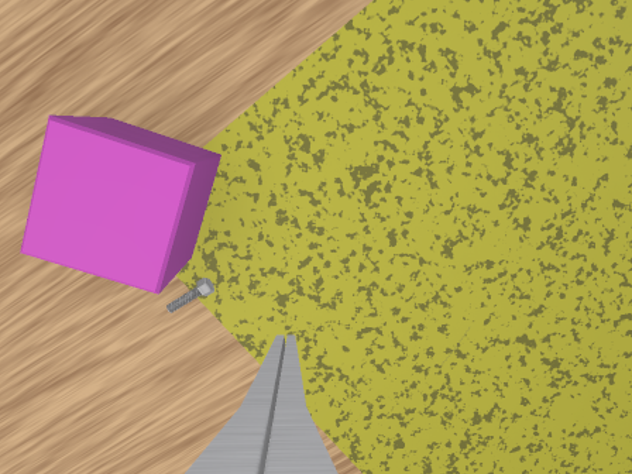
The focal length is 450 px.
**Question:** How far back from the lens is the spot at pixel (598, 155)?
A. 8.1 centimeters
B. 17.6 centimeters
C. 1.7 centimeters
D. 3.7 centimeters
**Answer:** B

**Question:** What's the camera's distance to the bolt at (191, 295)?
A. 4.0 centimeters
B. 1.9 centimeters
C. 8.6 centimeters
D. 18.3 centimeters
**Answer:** D

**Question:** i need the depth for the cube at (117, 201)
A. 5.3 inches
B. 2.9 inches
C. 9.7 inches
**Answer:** A

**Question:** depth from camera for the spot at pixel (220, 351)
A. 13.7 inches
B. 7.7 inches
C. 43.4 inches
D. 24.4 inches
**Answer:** B

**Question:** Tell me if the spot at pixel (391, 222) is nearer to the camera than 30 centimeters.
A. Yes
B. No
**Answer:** A

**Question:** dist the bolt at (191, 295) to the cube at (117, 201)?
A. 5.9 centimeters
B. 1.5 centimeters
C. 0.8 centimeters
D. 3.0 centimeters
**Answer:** A

